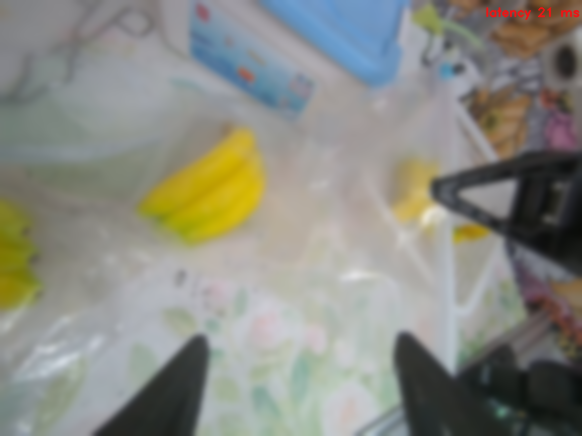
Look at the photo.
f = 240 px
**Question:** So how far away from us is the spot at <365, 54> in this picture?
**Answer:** 27.7 cm

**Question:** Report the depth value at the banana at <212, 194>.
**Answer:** 29.2 cm

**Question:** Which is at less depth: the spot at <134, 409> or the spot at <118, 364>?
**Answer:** the spot at <134, 409>

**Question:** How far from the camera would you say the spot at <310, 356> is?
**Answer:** 34.7 cm

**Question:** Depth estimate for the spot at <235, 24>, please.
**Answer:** 30.4 cm

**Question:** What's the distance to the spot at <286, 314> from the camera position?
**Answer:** 34.9 cm

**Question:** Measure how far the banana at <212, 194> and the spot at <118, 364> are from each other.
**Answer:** 19.2 cm

